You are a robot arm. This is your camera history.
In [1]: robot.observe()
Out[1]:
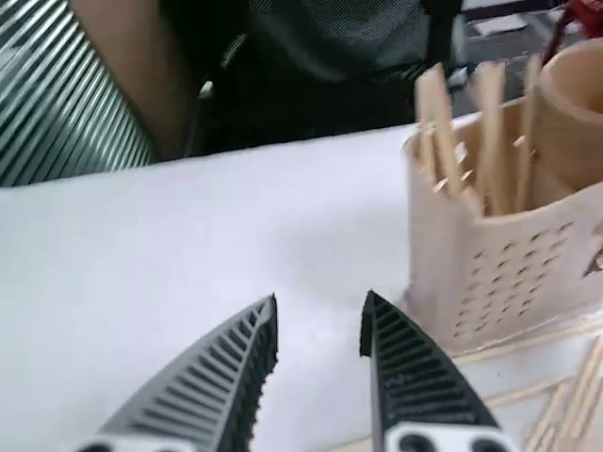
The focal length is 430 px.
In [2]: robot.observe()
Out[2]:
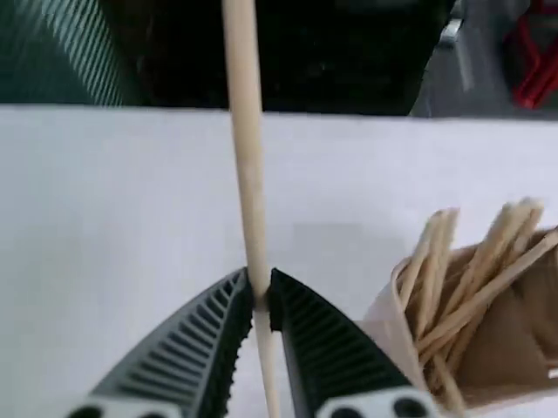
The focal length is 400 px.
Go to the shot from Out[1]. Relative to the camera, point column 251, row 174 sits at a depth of 45.4 centimetres.
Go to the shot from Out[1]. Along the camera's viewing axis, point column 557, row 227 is 20.4 centimetres out.
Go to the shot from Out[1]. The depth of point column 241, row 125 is 79.2 centimetres.
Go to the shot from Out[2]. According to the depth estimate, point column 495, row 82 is 137.4 centimetres from the camera.
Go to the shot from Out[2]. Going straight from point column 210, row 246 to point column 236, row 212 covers 4.3 centimetres.
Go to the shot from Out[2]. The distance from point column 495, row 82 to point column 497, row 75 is 3.2 centimetres.
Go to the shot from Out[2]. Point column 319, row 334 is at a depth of 10.2 centimetres.
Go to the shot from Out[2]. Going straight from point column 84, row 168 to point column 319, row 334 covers 36.3 centimetres.
